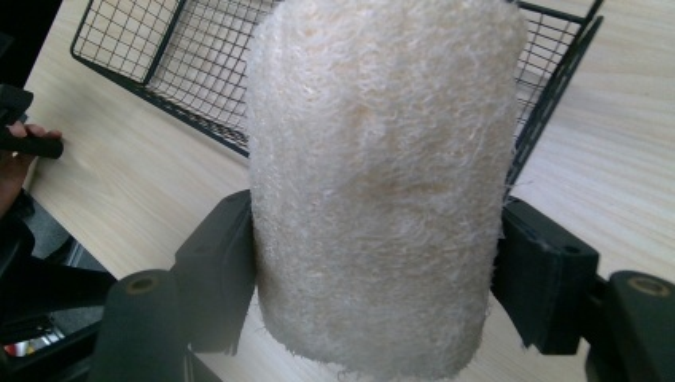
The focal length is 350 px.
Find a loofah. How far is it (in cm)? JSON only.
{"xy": [381, 96], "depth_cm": 5.8}
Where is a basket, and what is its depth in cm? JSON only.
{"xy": [164, 46], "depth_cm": 36.8}
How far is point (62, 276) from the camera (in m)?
0.517
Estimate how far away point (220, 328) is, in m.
0.072
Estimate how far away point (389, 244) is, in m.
0.066
